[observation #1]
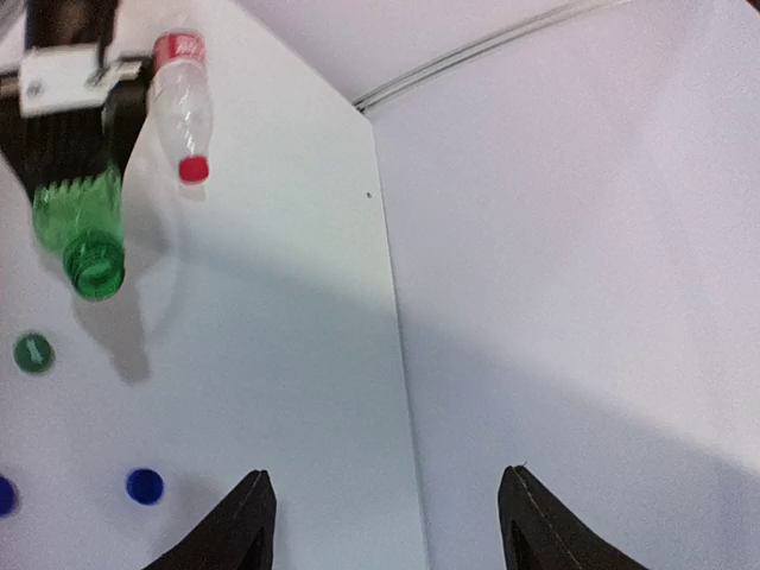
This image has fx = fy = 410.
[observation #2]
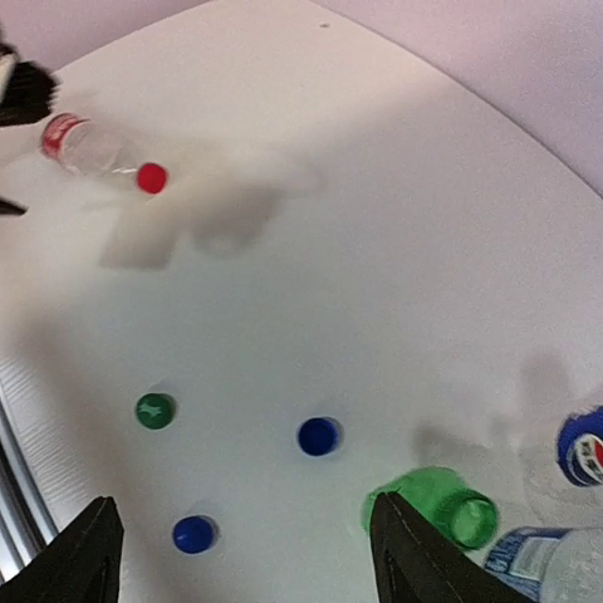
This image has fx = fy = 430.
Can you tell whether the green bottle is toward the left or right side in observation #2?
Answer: right
